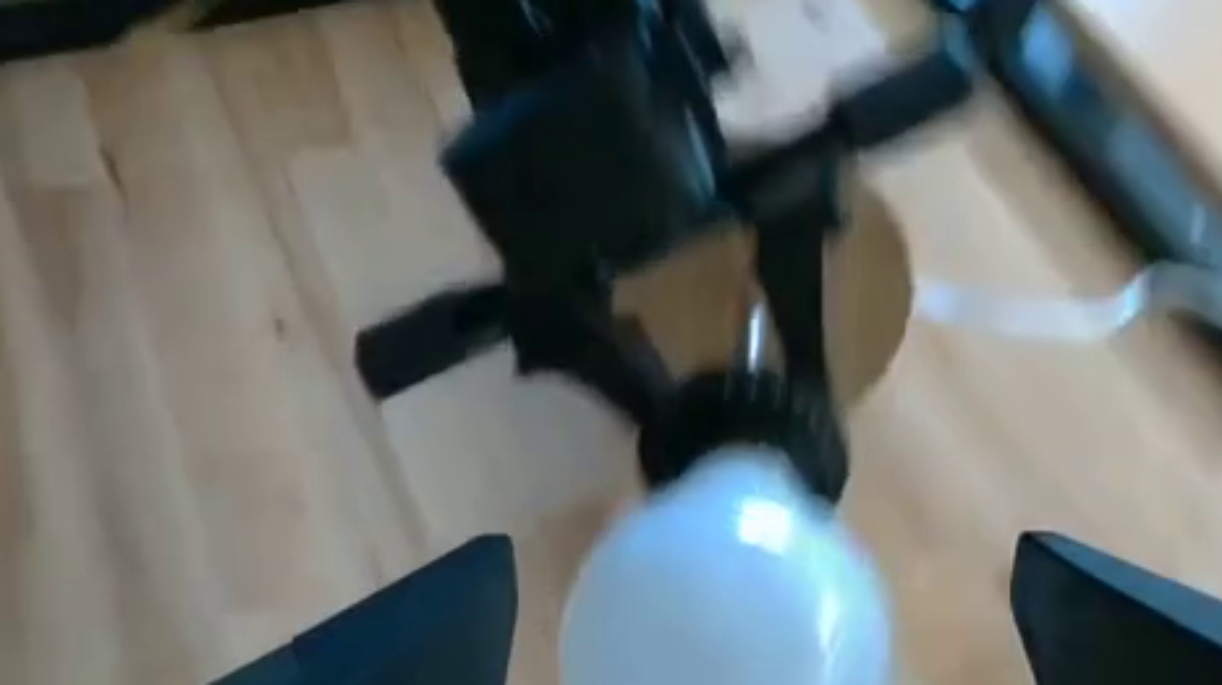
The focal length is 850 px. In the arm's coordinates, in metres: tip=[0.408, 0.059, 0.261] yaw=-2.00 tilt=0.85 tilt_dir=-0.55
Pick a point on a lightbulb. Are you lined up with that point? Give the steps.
Lightbulb: at (723, 639)
Spot straight below the gripper: (731, 625)
Gap right in the image: about 0.000 m
Gap up in the image: about -0.001 m
Image right, in the arm's axes = (cos(yaw), sin(yaw)) = (cos(-2.00), sin(-2.00)) = (-0.416, -0.909)
Image up, in the arm's axes = (-sin(yaw), cos(yaw)) = (0.909, -0.416)
Move = gap right * image right + gap up * image up = 0.000 * (-0.416, -0.909) + (-0.001) * (0.909, -0.416) = (-0.001, 0.000) m
Goal = tip + move = (0.408, 0.059) + (-0.001, 0.000) = (0.407, 0.059) m
Length of the move = sqrt((-0.001)^2 + 0.000^2) = 0.001 m
Lined up (within 0.02 m)? 0.001 < 0.02, so yes
